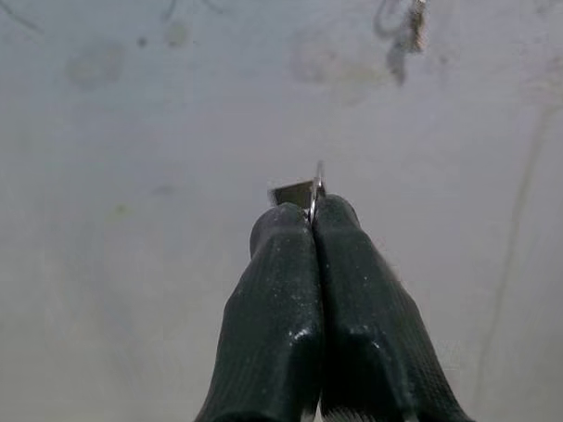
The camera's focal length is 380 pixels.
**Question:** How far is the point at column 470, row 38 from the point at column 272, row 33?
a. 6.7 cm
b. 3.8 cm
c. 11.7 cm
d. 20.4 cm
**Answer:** d

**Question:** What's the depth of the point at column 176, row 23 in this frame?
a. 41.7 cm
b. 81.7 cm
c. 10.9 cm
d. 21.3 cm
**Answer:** a

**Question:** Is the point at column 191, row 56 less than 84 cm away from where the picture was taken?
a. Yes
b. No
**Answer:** a

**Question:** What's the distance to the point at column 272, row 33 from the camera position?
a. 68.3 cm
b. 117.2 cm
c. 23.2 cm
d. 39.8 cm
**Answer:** d

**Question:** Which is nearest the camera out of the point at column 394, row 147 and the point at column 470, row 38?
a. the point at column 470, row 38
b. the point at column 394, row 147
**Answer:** a

